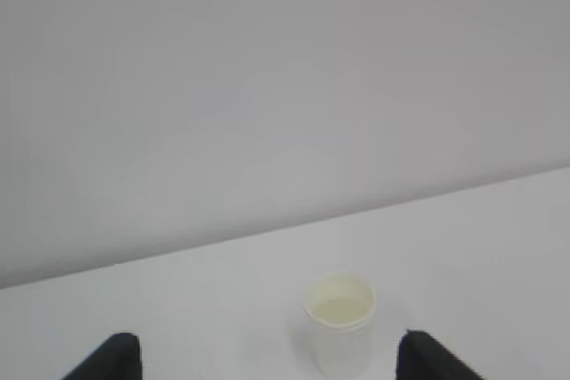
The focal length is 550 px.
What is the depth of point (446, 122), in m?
0.736
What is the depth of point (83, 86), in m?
0.624
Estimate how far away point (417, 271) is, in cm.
64.7
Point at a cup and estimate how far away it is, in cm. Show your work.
Location: (340, 302)
Opposite edges: (340, 274), (340, 378)
Apparent size = 378 - 274 = 104 px
Physical size ≈ 9.8 cm
Distance = focal length · physical size / apparent size = 550 · 9.8 / 104 = 51.8 cm
